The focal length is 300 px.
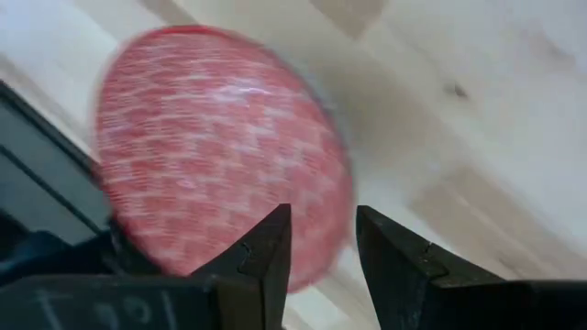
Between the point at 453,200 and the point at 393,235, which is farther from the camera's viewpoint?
the point at 453,200

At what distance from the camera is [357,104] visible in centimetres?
14.0

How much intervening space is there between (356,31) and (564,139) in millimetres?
96

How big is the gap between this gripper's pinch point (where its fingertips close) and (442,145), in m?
0.067

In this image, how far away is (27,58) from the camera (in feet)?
0.614

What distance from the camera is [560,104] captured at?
0.116 meters

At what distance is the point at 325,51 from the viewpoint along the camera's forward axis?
0.135 m

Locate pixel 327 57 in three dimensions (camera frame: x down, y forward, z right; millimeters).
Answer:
(-50, 135, 13)

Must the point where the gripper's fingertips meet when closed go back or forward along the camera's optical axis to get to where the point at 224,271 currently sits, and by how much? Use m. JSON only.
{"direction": "back", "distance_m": 0.048}

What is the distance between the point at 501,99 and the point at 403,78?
4.0 cm

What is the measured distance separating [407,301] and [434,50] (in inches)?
3.95

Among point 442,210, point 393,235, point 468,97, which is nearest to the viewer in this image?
point 393,235

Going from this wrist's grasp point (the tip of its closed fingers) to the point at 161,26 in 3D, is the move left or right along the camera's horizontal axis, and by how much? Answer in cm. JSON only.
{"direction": "left", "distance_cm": 8.1}

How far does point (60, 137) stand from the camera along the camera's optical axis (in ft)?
0.676

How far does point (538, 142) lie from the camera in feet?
0.403

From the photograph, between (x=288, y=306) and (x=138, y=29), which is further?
(x=288, y=306)

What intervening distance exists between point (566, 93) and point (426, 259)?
102mm

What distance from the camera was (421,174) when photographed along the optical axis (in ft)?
0.468

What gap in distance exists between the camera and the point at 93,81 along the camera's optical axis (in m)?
0.180

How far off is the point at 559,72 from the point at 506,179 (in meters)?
0.046

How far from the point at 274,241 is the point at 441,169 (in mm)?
98

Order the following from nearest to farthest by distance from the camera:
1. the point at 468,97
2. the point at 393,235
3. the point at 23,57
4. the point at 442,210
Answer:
the point at 393,235, the point at 468,97, the point at 442,210, the point at 23,57

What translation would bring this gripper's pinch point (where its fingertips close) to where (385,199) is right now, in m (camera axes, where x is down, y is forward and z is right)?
(-0.002, 0.044, 0.035)

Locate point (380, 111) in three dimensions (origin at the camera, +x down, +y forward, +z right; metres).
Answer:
(-0.026, 0.138, 0.038)

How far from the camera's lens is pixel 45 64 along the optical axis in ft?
0.607

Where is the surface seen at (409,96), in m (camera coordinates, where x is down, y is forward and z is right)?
(-0.031, 0.131, 0.049)

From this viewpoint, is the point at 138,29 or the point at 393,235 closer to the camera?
the point at 393,235
